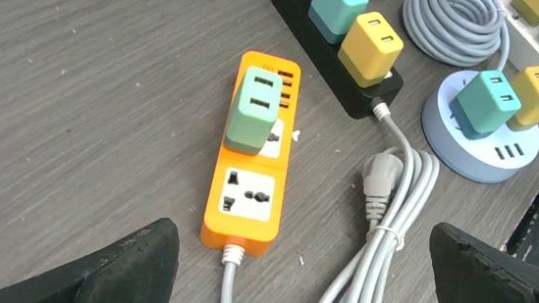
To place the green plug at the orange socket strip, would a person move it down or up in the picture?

Down

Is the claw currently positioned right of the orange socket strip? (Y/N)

Y

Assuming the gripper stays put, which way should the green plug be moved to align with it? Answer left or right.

Right

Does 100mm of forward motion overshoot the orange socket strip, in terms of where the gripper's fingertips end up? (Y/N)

Y

